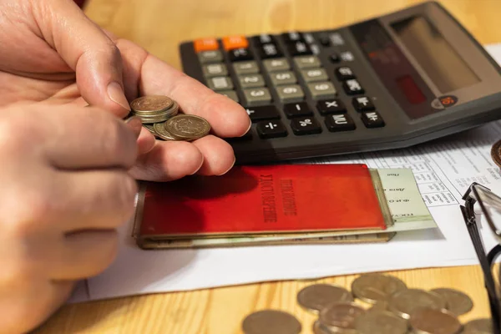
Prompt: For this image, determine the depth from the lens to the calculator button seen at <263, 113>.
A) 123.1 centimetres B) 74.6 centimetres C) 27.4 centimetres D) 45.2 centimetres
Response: D

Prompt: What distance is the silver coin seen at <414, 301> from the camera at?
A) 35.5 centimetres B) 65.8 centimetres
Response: A

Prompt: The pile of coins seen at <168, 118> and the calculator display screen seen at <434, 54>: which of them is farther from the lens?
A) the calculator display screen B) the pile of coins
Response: A

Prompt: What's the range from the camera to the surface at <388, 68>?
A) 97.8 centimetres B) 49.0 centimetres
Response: B

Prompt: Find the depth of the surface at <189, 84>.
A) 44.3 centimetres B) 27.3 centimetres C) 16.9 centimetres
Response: A

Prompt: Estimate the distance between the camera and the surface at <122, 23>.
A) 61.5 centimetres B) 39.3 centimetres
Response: A

